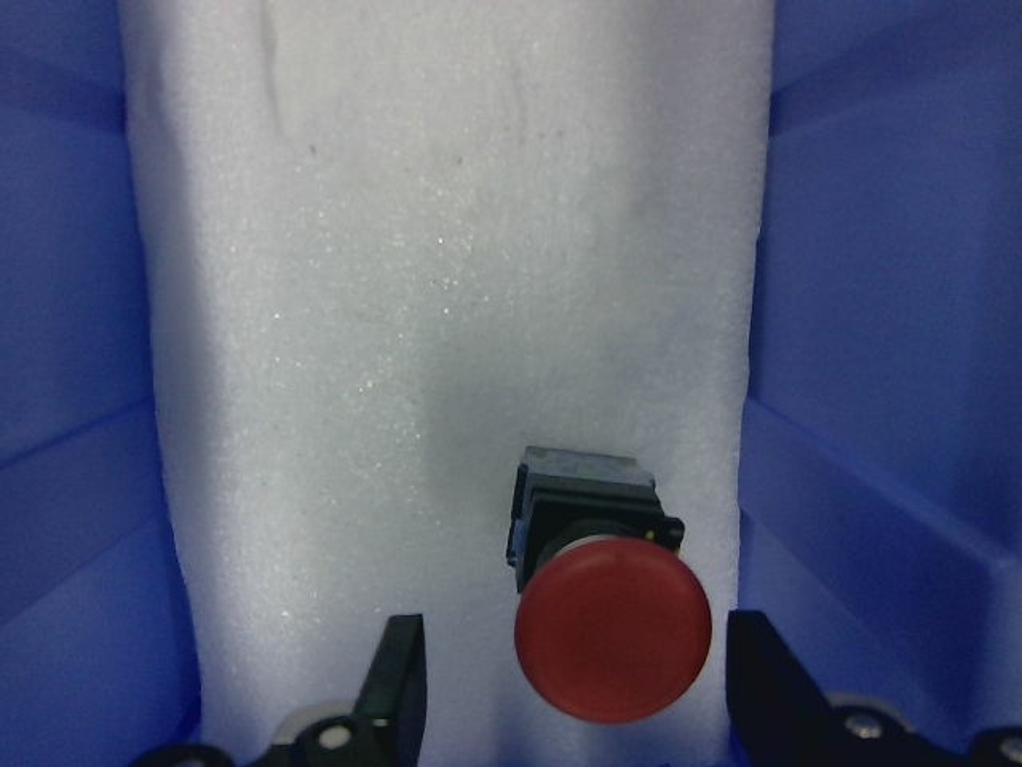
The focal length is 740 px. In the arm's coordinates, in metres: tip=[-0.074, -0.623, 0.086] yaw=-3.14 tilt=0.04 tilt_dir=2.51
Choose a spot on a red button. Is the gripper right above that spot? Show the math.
Red button: pixel (612, 627)
Spot straight below the gripper: (572, 651)
Offset right in the picture ~ 0.005 m
Offset up in the picture ~ 0.016 m
Picture right, in the arm's axes = (cos(yaw), sin(yaw)) = (cos(-3.14), sin(-3.14)) = (-1.000, -0.002)
Picture up, in the arm's axes = (-sin(yaw), cos(yaw)) = (0.002, -1.000)
Move = offset right * picture right + offset up * picture up = 0.005 * (-1.000, -0.002) + 0.016 * (0.002, -1.000) = (-0.005, -0.016) m
New position = tip + move = (-0.074, -0.623) + (-0.005, -0.016) = (-0.079, -0.639) m
Distance to move = sqrt((-0.005)**2 + (-0.016)**2) = 0.017 m
Lined up (within 0.02 m)? 0.017 < 0.02, so yes
